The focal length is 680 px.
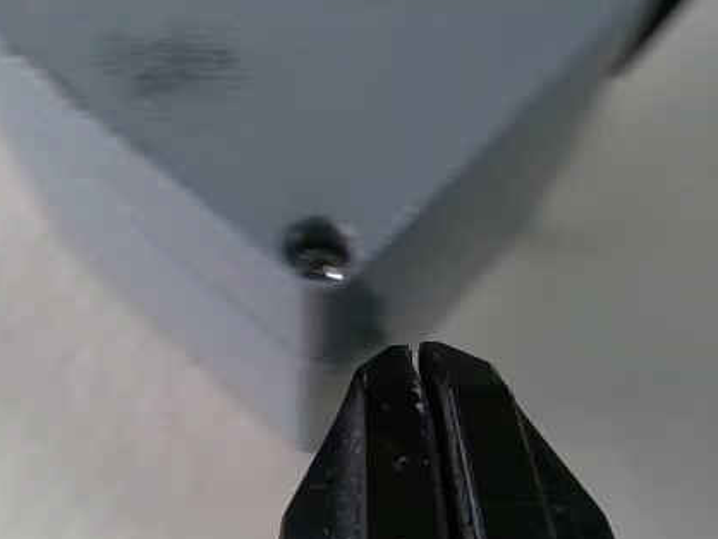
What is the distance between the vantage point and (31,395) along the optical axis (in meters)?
0.119

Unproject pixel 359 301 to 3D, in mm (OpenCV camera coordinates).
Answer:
(0, 4, 77)

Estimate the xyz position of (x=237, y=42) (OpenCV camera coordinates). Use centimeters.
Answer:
(-1.5, -2.9, 8.8)

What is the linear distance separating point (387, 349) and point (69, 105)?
50mm

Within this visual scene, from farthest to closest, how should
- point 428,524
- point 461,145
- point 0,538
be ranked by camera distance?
point 0,538
point 461,145
point 428,524

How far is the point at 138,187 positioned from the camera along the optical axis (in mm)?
83

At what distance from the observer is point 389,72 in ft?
0.284

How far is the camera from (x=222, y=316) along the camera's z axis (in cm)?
9.4

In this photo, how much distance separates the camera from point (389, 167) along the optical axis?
78 mm

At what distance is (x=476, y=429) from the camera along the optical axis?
71mm

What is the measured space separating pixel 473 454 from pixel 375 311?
23 millimetres

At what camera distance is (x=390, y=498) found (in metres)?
0.063

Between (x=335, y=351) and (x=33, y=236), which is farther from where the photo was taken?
(x=33, y=236)

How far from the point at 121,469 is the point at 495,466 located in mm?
74

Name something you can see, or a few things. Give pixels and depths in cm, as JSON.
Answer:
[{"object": "lid", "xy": [301, 67], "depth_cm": 8.6}]

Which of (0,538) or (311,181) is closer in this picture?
(311,181)

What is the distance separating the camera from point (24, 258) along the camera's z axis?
0.439ft

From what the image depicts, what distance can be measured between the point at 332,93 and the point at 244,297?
0.089ft
